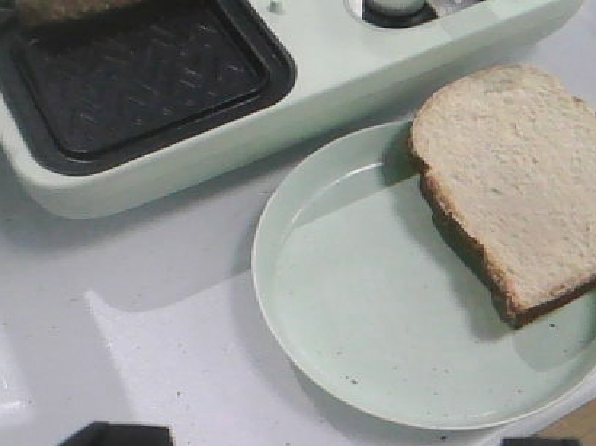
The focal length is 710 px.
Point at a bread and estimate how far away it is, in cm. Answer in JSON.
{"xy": [544, 202], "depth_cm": 36.3}
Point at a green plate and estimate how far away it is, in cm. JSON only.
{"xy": [372, 305], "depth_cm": 36.3}
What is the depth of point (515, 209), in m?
0.361
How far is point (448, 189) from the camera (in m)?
0.365
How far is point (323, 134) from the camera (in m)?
0.418
